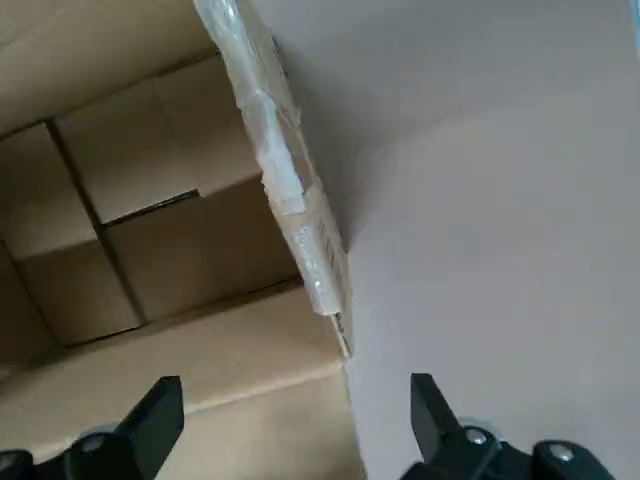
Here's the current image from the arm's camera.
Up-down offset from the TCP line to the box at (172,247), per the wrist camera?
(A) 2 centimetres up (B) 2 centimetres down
(A) 2 centimetres up
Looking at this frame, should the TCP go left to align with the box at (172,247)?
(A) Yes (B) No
(A) Yes
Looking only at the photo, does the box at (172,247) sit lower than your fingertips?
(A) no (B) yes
(A) no
